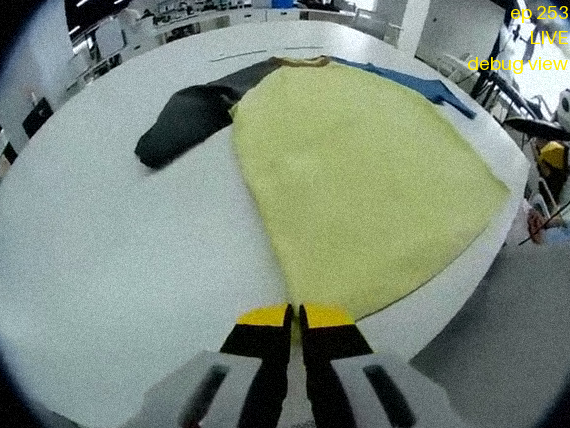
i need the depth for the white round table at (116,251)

0.140 m

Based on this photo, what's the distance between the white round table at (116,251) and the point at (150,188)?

0.071 m

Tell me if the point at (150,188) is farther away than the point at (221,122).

no

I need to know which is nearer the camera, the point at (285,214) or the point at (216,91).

the point at (285,214)

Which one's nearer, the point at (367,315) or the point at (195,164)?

the point at (367,315)

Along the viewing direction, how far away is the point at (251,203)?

0.166 m

